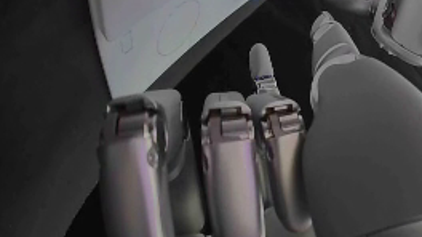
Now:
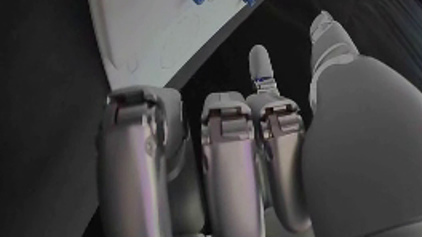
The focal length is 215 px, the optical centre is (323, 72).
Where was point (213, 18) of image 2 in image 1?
[214, 8]
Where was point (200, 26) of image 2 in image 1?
[201, 14]
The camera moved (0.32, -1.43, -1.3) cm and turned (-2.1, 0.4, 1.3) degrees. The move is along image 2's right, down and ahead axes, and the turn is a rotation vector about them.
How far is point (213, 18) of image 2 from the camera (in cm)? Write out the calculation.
Same point in image 1: (214, 8)
Lens distortion: too large to triangulate
Estimated depth ≈ 26.9 cm
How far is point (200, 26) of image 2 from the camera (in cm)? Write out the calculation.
Same point in image 1: (201, 14)
Lens distortion: too large to triangulate
Estimated depth ≈ 24.2 cm
